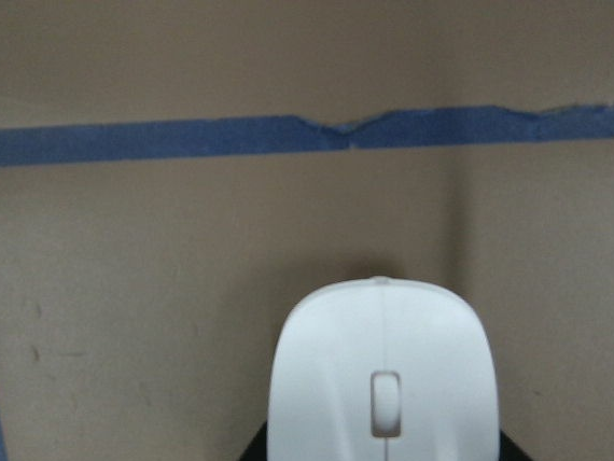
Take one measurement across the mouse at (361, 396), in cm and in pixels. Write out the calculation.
Actual size ≈ 5.7 cm
Opposite edges: (269, 396), (497, 396)
Size in the image = 497 − 269 = 228 px
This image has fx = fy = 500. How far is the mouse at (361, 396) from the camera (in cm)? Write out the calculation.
Distance from the camera = focal length × actual size / size in the image = 500 × 5.7 / 228 = 12.5 cm
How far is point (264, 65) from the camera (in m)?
0.135
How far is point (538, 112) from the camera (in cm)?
14.0
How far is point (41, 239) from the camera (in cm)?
14.4
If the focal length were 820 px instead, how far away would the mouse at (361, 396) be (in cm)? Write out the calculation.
Distance from the camera = focal length × actual size / size in the image = 820 × 5.7 / 228 = 20.5 cm
